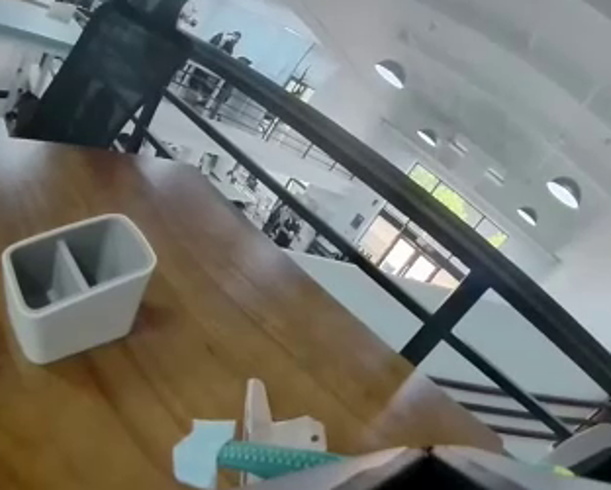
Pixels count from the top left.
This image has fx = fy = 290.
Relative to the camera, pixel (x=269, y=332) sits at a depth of 42.2 centimeters.
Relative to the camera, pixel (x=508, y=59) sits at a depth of 335.0 centimeters.
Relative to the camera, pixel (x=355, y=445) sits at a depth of 30.2 centimeters.
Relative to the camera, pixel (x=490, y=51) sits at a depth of 351.5 centimeters.
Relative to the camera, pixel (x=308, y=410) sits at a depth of 32.6 centimeters.
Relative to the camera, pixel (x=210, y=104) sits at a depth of 480.6 centimeters.
